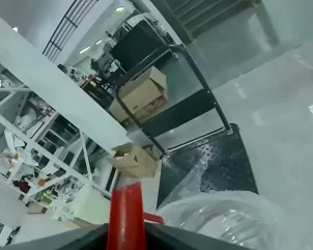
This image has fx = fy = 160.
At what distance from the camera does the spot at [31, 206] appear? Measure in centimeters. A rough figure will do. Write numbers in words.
three hundred twenty-four centimetres
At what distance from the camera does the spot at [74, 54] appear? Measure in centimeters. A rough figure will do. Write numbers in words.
six hundred ninety-one centimetres
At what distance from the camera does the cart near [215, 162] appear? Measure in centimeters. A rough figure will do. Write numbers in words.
ninety-one centimetres
